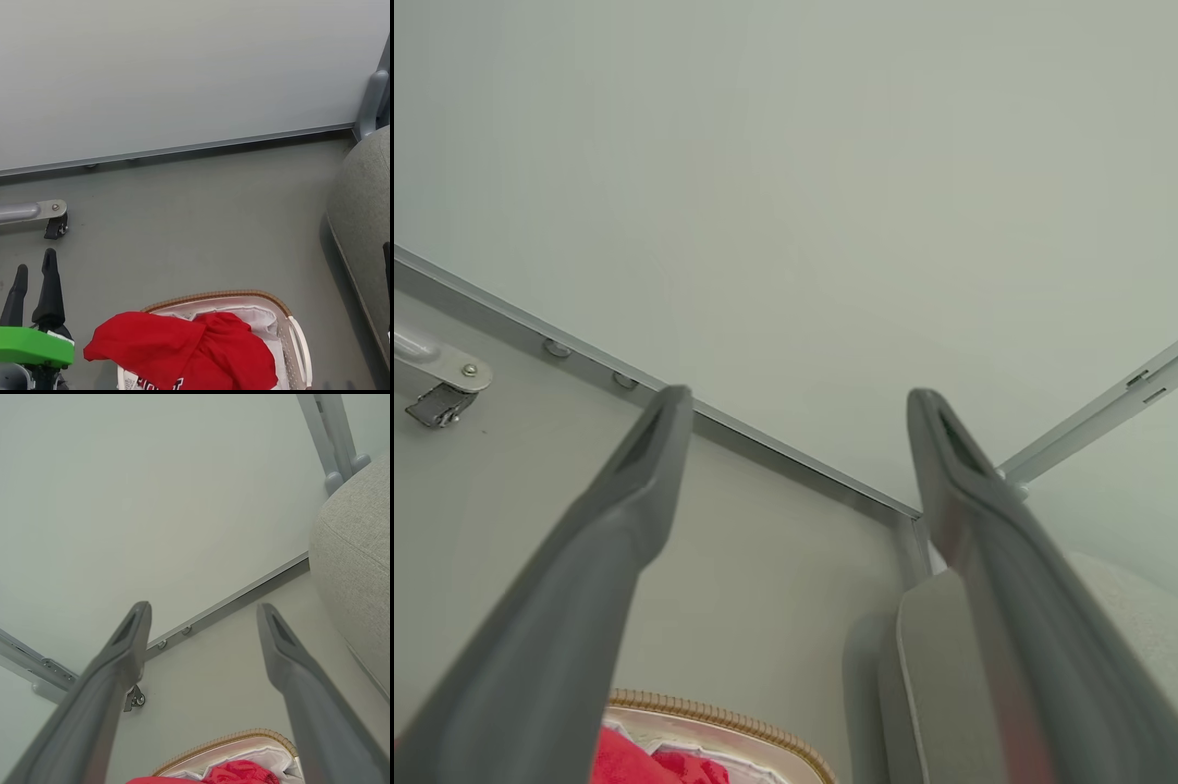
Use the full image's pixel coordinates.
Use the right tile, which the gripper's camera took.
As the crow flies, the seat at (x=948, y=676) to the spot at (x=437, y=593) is 20.3 in.
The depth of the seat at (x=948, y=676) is 22.5 in.
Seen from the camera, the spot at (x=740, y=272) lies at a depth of 24.4 in.
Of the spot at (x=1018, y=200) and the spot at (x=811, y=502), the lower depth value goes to the spot at (x=1018, y=200).
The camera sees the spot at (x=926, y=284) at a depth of 25.1 in.
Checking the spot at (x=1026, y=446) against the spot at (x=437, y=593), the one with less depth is the spot at (x=437, y=593).
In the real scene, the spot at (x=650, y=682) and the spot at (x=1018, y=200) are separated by 25.3 in, point to point.
